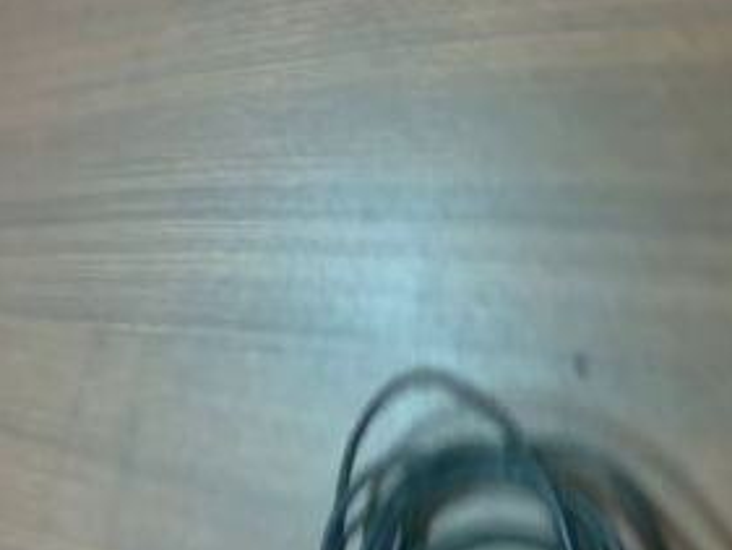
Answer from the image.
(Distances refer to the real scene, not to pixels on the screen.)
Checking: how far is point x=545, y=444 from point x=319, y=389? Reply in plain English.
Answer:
About 8.6 cm.
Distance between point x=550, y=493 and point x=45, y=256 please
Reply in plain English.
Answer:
Close to 27.1 cm.
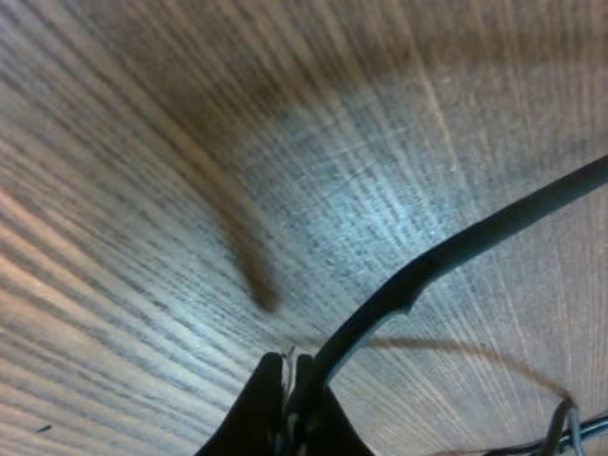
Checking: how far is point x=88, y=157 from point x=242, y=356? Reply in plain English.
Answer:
About 6.6 cm.
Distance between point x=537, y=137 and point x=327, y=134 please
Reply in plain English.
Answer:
Close to 4.3 cm.
